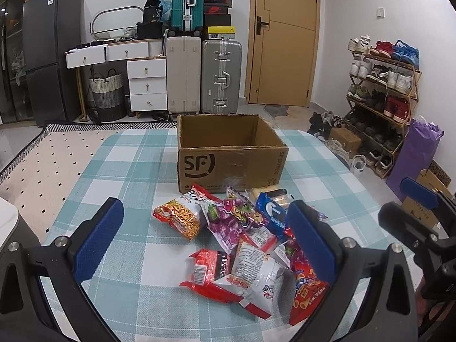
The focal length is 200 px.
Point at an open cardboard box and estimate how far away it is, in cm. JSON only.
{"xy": [230, 159], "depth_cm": 37.0}
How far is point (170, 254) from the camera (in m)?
0.276
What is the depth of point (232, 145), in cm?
52.4
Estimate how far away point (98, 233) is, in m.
0.074
